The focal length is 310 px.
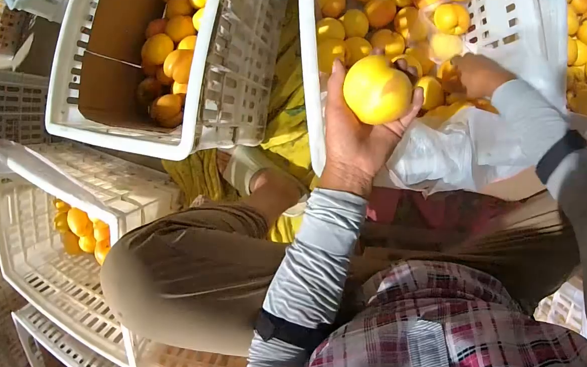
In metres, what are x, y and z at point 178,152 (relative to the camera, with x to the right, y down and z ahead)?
(-0.139, -0.034, 0.352)

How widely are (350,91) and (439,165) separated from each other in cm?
13.7

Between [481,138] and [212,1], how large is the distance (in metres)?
0.379

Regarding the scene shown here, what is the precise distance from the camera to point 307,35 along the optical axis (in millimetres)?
321

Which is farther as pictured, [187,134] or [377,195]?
[377,195]

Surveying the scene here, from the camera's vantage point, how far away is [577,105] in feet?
1.308

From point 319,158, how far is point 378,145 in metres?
0.070

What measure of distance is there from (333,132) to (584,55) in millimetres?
619

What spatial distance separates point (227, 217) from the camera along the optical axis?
384mm

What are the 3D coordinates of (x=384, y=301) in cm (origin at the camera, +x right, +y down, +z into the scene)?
(9.5, 13.2, 31.4)

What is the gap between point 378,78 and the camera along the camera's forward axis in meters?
0.266

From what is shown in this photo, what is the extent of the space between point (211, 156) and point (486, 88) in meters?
0.538

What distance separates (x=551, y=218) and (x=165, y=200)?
669 mm

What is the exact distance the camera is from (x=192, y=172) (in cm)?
66.5

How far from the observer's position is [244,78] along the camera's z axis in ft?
1.578

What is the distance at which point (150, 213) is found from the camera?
0.509 m

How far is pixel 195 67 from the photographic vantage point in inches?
13.09

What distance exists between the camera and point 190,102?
0.340 meters

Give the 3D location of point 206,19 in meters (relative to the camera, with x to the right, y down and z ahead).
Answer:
(-0.113, -0.188, 0.319)
